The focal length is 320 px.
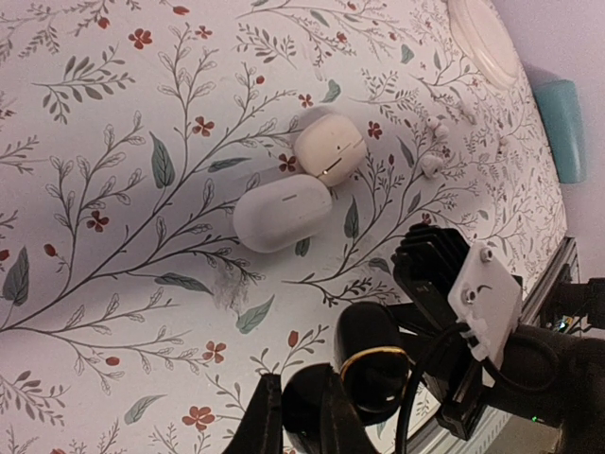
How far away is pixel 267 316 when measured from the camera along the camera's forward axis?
0.658 ft

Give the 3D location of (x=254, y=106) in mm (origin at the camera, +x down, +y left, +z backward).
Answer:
(-80, 31, -211)

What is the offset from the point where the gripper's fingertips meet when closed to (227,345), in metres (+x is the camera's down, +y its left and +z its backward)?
(0.024, 0.045, -0.092)

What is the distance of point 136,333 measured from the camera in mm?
160

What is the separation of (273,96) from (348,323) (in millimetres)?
174

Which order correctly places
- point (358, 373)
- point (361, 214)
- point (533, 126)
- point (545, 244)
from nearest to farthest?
point (358, 373), point (361, 214), point (545, 244), point (533, 126)

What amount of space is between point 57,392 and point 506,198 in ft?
1.657

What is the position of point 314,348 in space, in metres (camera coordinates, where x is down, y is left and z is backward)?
(0.088, -0.010, -0.214)

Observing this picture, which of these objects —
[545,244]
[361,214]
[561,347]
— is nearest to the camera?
[561,347]

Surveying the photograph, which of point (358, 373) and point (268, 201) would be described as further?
point (268, 201)

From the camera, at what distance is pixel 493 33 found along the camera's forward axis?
395mm

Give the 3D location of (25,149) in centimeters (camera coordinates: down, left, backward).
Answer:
(-4.2, 15.9, -13.6)

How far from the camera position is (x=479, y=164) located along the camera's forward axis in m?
0.348

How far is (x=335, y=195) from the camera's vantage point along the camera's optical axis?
0.773 feet

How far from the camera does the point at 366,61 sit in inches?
10.63

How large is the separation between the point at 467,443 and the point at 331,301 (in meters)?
0.296

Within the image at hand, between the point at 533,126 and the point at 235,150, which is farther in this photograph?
the point at 533,126

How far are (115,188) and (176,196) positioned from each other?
3.7 cm

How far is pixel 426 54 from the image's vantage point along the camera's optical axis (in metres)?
0.323

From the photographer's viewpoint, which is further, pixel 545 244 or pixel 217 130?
pixel 545 244

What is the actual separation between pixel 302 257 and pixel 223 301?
0.062 metres

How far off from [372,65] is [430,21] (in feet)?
0.564

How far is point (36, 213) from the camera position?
0.138 meters

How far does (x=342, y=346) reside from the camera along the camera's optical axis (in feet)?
0.311

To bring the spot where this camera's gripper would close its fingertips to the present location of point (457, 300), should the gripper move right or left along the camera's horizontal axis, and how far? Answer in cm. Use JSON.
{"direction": "right", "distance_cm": 6.6}

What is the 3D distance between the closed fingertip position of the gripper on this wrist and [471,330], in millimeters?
86

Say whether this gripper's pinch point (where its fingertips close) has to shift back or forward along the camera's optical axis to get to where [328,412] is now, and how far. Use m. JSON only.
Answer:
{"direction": "back", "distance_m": 0.026}
